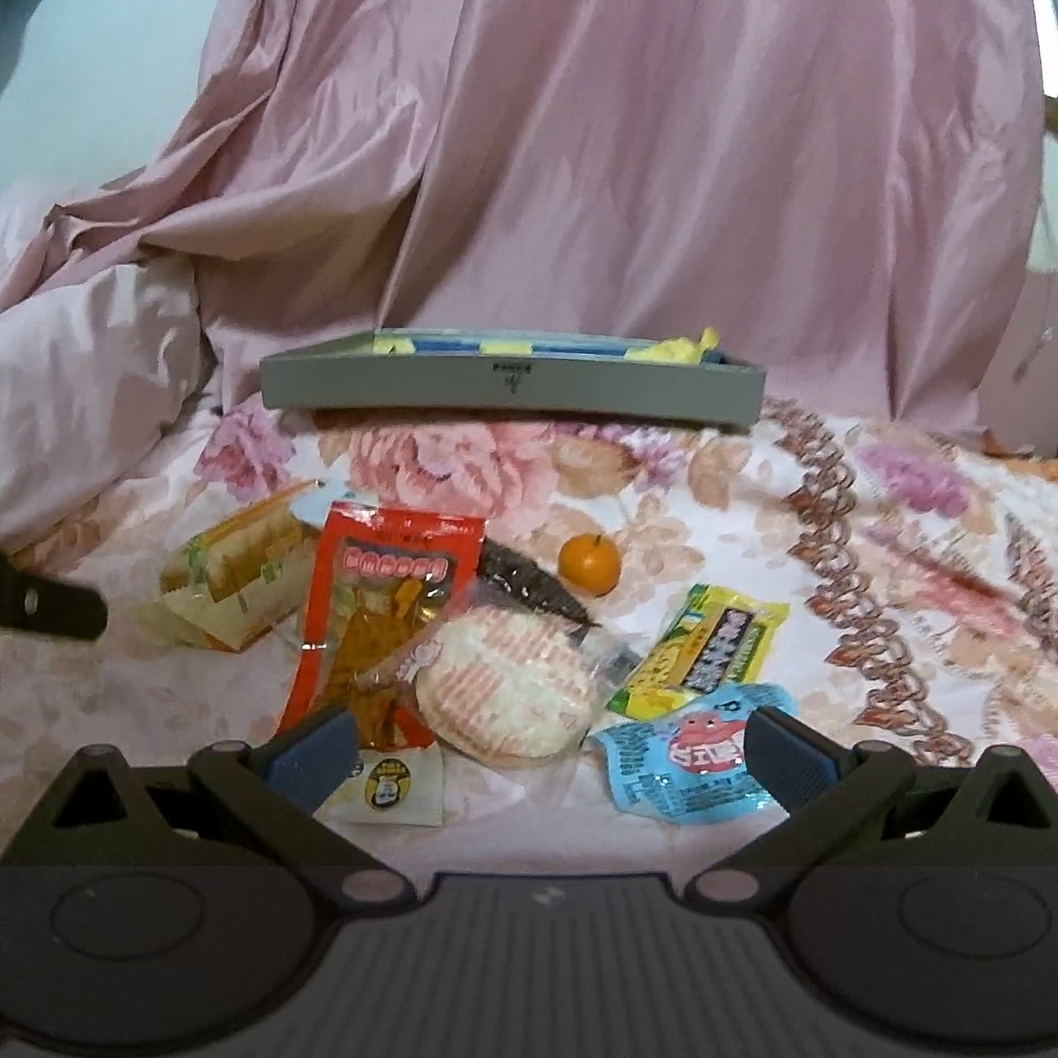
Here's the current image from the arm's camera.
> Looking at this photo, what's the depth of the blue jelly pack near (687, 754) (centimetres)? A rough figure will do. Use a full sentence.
The blue jelly pack near (687, 754) lies at roughly 21 centimetres from the camera.
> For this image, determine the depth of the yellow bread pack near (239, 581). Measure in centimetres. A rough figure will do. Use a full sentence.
Along the camera's viewing axis, the yellow bread pack near (239, 581) is 26 centimetres out.
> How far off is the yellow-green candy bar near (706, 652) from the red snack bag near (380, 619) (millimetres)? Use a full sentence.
The straight-line distance between the red snack bag near (380, 619) and the yellow-green candy bar near (706, 652) is 153 millimetres.
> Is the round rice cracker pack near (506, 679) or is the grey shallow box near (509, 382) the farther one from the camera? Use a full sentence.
Seen from the camera, of the round rice cracker pack near (506, 679) and the grey shallow box near (509, 382) the further one is the grey shallow box.
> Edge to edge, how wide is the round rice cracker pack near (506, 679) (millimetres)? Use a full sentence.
To fit around the round rice cracker pack near (506, 679), the fingers should spread 72 millimetres.
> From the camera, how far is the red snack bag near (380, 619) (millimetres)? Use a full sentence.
In camera coordinates, the red snack bag near (380, 619) has a depth of 263 millimetres.
